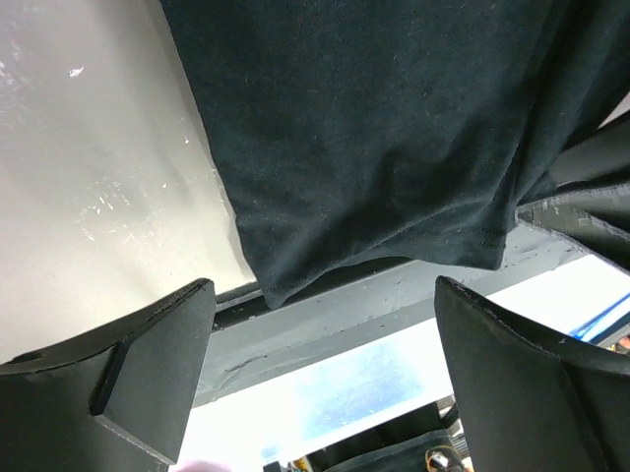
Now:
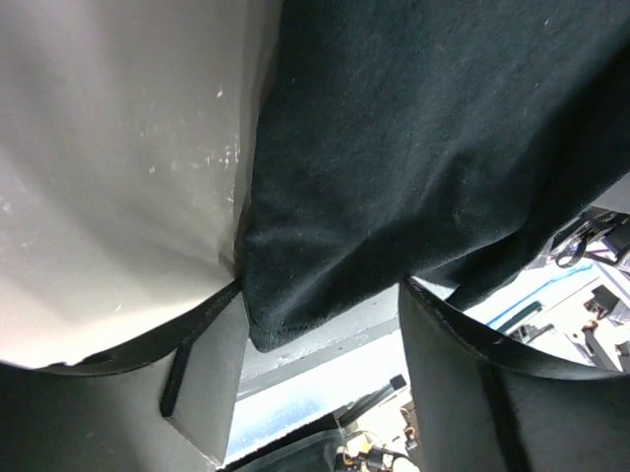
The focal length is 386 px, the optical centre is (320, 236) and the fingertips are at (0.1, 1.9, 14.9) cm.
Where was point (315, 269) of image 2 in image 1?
[286, 243]
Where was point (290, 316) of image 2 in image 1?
[281, 278]
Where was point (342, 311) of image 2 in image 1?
[322, 275]
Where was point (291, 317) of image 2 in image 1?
[281, 278]
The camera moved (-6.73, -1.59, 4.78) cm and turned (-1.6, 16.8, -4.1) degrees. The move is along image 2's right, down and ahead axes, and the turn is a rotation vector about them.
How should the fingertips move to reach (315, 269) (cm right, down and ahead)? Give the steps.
Same point in image 1: (286, 243)
Lens distortion: small
Without the rotation = (286, 243) rotated by (1.6, -16.8, 4.1) degrees = (165, 225)
Shift in x = 165 − 315 = -150 px
Pixels from centre = 165 − 320 = -155 px
Depth = (focal length × move right − pixels from centre × move ahead) / shift = (386 × (-6.73) − (-155) × 4.78) / (-150) = (-2597.78 − (-740.9)) / (-150) = -1856.88 / (-150) = 12.4 cm
Right of the camera = (x − centre x) × depth / focal length = (315 − 320) × 12.4 / 386 = -0.2 cm
Down from the camera = (y − centre y) × depth / focal length = (269 − 236) × 12.4 / 386 = 1.1 cm
Offset = (right, down, depth) − fingertips = (-0.2, 1.1, 12.4) − (0.1, 1.9, 14.9) = (-0.3, -0.8, -2.5) cm
Between the fingers? no
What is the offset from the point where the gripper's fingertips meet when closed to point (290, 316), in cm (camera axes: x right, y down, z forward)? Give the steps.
Same point in image 1: (281, 278)
Lens distortion: small
Without the rotation = (281, 278) rotated by (1.6, -16.8, 4.1) degrees = (157, 263)
Shift in x = 157 − 290 = -133 px
Pixels from centre = 157 − 320 = -163 px
Depth = (focal length × move right − pixels from centre × move ahead) / shift = (386 × (-6.73) − (-163) × 4.78) / (-133) = (-2597.78 − (-779.14)) / (-133) = -1818.64 / (-133) = 13.7 cm
Right of the camera = (x − centre x) × depth / focal length = (290 − 320) × 13.7 / 386 = -1.1 cm
Down from the camera = (y − centre y) × depth / focal length = (316 − 236) × 13.7 / 386 = 2.8 cm
Offset = (right, down, depth) − fingertips = (-1.1, 2.8, 13.7) − (0.1, 1.9, 14.9) = (-1.2, 0.9, -1.2) cm
Between the fingers? yes
